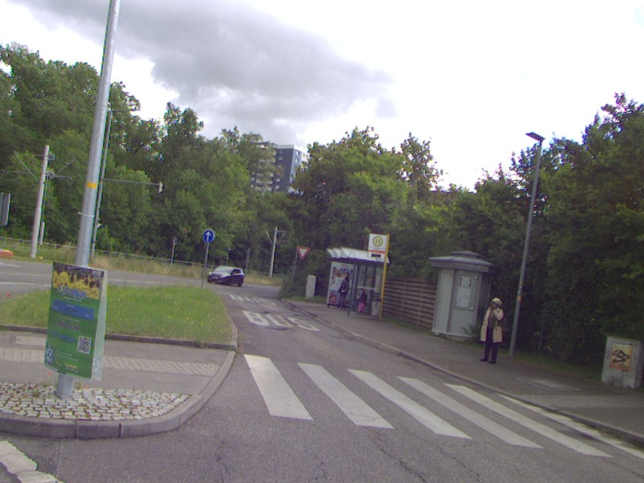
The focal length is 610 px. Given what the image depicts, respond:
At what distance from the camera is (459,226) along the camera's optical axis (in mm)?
21171

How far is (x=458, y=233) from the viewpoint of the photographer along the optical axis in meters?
21.4

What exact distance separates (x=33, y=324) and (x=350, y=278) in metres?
21.1

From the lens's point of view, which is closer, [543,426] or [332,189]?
[543,426]

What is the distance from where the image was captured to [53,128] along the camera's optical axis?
242 ft

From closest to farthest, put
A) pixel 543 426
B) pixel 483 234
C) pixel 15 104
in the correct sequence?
1. pixel 543 426
2. pixel 483 234
3. pixel 15 104

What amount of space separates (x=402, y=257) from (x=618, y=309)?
11698mm

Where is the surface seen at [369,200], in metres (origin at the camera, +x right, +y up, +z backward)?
(2.96, 2.45, -38.85)

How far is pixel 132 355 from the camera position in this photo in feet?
29.6

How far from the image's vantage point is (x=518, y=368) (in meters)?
15.5

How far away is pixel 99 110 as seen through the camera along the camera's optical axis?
5701 millimetres

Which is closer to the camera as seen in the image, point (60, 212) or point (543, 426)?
point (543, 426)

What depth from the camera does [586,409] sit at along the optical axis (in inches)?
444

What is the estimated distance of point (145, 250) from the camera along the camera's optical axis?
78.7 m

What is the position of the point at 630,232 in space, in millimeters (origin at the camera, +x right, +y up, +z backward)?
(6834, 171, -13796)

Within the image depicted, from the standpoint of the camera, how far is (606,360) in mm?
16818

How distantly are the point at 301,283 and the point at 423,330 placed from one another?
18.6m

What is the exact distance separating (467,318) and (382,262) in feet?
23.4

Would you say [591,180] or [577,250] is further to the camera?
[577,250]

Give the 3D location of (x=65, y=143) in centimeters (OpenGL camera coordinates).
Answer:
(-2738, 999, -6509)

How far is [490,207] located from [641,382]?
7.80 m

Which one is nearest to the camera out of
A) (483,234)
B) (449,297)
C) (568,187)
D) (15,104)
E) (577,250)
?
(577,250)

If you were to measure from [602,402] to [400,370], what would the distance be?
13.3 feet
